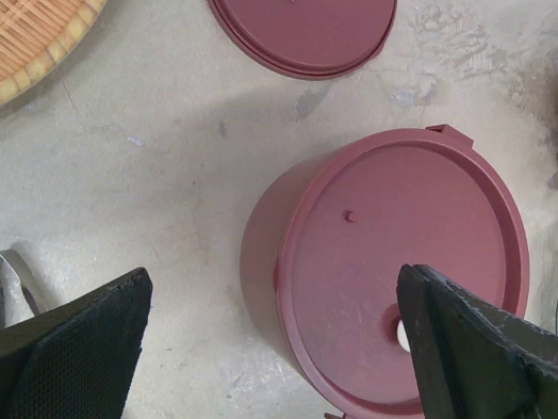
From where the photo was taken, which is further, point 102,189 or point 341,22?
point 341,22

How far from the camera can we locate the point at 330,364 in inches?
8.56

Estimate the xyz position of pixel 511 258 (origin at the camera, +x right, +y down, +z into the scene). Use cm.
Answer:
(13.1, 2.7, 25.0)

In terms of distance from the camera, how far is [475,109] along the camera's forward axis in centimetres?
36.0

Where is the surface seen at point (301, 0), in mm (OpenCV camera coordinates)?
(15, -140, 302)

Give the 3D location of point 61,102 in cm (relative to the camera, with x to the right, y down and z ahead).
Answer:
(-12.3, -6.0, 26.5)

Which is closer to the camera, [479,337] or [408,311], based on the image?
[479,337]

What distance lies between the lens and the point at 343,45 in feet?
1.023

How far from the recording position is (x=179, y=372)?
0.284m

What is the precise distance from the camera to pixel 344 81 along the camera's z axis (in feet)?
1.058

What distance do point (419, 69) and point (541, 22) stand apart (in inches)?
5.69

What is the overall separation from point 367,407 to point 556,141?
0.308 metres

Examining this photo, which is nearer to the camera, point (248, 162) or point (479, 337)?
point (479, 337)

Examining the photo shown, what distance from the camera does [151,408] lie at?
0.279 m

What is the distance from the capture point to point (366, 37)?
0.318 m

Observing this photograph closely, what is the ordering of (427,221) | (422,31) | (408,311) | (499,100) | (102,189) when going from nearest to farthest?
1. (408,311)
2. (427,221)
3. (102,189)
4. (422,31)
5. (499,100)

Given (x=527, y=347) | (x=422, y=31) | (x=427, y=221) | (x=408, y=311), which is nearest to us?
(x=527, y=347)

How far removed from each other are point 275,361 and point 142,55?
21.0cm

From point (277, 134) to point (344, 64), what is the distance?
0.225ft

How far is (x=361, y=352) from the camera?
22.4 cm

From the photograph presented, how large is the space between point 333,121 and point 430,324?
221 mm

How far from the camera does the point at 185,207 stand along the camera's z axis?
0.286 metres

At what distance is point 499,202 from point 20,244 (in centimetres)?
26.3
